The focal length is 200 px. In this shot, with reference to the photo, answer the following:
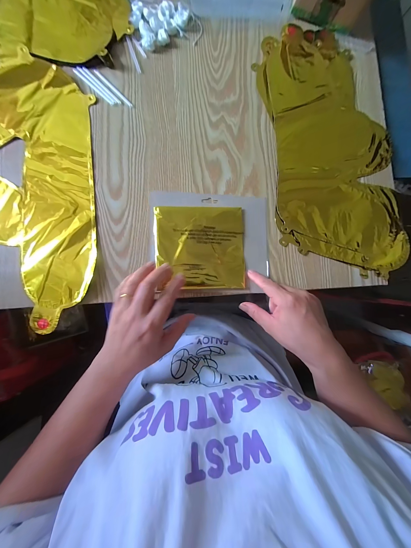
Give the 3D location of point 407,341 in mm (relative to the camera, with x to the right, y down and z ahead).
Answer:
(629, 209, 618)

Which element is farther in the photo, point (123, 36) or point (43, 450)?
point (123, 36)

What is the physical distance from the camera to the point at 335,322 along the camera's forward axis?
83.8 centimetres

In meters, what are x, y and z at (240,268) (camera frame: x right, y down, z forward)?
(0.057, -0.008, 0.322)

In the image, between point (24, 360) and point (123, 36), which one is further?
point (24, 360)

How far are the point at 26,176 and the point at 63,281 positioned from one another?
17.5 cm

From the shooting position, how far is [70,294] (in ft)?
0.972

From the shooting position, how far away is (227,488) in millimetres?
159

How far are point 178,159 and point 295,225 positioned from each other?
0.228m

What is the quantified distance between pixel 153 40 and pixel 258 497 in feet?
2.023

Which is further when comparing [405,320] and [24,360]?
[405,320]

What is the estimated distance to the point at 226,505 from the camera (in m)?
0.151

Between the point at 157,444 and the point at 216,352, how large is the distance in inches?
7.01

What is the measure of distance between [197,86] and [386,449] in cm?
57.8

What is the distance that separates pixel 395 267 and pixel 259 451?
382 millimetres

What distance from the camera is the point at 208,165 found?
342 mm

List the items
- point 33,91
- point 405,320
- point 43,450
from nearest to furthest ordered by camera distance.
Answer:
point 43,450, point 33,91, point 405,320

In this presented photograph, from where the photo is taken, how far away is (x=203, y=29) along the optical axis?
36.2 cm

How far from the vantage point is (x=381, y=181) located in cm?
37.2

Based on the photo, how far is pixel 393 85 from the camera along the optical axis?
1.407ft

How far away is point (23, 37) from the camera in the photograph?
32.0cm

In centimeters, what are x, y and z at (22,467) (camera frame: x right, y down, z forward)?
(-20.6, 21.8, 22.4)

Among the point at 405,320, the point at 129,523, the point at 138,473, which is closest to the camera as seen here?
the point at 129,523
